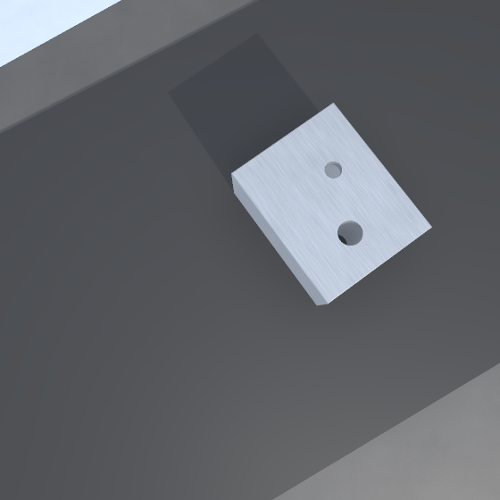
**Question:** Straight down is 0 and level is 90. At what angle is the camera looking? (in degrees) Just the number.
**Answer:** 8

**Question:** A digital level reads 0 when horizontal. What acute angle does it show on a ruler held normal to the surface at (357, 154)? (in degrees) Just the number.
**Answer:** 90

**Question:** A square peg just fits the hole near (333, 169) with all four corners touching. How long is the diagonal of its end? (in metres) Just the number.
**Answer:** 0.01

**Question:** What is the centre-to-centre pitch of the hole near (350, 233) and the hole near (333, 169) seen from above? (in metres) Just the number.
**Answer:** 0.04

